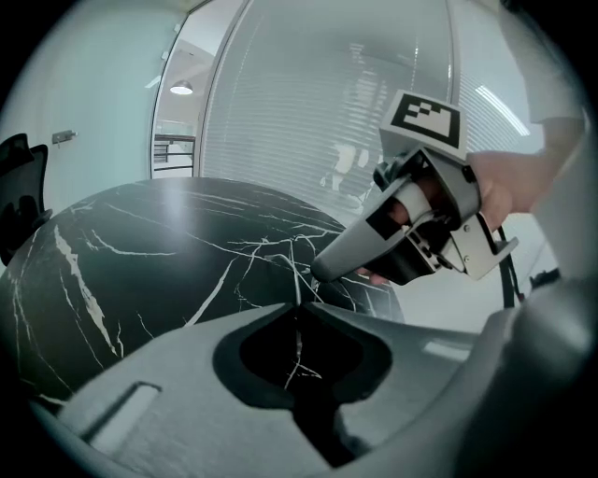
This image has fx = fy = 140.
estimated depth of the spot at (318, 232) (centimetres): 31
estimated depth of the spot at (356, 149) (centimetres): 47
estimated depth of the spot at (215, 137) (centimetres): 61
